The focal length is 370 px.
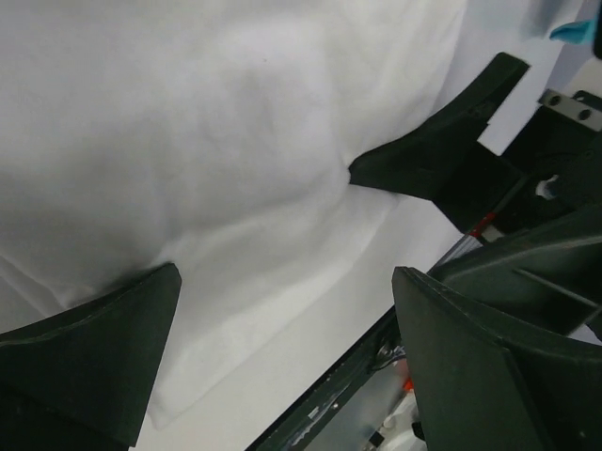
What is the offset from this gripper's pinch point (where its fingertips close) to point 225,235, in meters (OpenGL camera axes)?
(-0.028, 0.016, -0.015)

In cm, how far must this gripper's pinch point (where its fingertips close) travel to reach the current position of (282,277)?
7.2

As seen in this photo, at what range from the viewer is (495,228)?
0.23m

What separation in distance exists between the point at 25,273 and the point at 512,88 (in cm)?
25.1

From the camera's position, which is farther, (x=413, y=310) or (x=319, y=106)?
(x=319, y=106)

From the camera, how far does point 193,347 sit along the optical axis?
0.19 m

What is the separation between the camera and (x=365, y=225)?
272 mm

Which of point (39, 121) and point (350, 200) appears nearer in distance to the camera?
point (39, 121)

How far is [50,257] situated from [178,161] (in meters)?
0.05

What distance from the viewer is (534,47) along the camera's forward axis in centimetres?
38.5

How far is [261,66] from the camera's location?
13.5 cm

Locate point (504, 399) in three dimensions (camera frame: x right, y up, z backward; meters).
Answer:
(0.038, -0.032, -0.069)

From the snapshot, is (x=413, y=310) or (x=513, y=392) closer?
(x=513, y=392)

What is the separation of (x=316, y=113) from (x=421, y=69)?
0.08 metres

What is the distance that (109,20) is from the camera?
0.323 ft

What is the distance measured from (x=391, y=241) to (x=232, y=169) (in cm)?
22.9

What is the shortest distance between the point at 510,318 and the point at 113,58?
0.415 feet

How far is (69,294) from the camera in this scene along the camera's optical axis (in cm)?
12.3

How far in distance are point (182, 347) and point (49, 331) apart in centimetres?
10.7

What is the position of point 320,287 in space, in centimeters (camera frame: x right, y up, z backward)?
(1.2, -4.2, -26.8)

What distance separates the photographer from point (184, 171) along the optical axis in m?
0.13

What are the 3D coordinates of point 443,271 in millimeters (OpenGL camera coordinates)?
(57, -17, -150)

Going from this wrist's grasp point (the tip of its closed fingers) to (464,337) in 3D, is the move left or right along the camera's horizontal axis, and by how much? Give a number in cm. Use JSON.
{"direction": "right", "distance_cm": 4.4}

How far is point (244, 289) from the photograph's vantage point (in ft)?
0.65

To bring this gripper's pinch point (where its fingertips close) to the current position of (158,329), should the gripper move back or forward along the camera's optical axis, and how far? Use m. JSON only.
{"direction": "back", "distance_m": 0.023}

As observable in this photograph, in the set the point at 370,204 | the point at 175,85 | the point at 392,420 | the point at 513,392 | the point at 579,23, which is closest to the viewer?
the point at 513,392

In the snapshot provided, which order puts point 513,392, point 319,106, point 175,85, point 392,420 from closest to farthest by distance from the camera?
point 513,392 → point 175,85 → point 319,106 → point 392,420
